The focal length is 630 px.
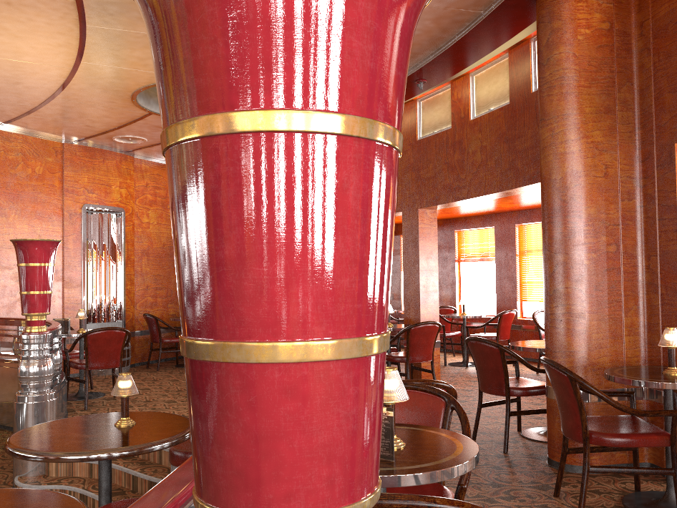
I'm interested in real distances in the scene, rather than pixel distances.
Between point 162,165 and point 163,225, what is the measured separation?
96 centimetres

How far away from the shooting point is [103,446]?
2.74 m

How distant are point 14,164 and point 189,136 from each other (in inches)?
330

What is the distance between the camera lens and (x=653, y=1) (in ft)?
13.1

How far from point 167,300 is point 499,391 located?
6.81 metres

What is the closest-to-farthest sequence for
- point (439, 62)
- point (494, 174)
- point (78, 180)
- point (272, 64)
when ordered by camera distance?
point (272, 64) < point (439, 62) < point (494, 174) < point (78, 180)

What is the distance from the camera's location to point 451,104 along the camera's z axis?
6.69 m

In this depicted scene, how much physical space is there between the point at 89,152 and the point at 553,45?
6.76 m

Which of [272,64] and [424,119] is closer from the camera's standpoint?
[272,64]

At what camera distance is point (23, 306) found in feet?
17.0

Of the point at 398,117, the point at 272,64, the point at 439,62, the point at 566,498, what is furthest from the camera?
the point at 439,62

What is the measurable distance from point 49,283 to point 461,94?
4.30 m

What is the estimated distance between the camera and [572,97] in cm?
411

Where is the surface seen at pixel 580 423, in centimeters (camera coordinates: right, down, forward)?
(126, 88, 327)

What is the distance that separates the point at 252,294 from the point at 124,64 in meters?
5.66

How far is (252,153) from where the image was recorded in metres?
0.63

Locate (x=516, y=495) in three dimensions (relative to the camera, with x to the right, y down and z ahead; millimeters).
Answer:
(1024, 1391, 3633)

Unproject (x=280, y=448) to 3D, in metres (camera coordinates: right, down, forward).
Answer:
(-0.06, 0.20, 0.64)

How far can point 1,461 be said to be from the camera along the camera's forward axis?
6009 mm

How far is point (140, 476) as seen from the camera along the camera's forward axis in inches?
181

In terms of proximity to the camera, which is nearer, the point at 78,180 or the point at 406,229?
the point at 406,229

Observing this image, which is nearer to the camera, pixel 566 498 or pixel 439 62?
pixel 566 498

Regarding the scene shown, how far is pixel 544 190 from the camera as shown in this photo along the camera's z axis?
4.24 m
